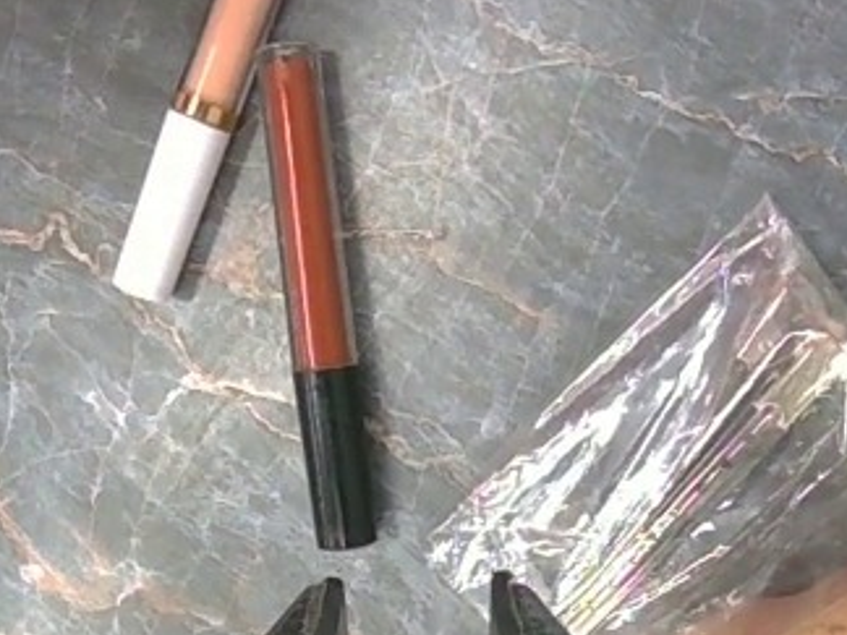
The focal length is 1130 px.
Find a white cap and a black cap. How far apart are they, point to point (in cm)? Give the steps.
White cap: at (192, 142), depth ≈ 23.2 cm
Black cap: at (330, 390), depth ≈ 23.4 cm
Gap in the image plane ≈ 5.8 cm
Depth gap = 23.4 − 23.2 = 0.2 cm
Total distance = √(gap in the image plane² + depth gap²) = √(5.8² + 0.2²) = 5.8 cm
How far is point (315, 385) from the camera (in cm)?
23.4
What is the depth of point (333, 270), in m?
0.232
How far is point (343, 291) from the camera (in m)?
0.233
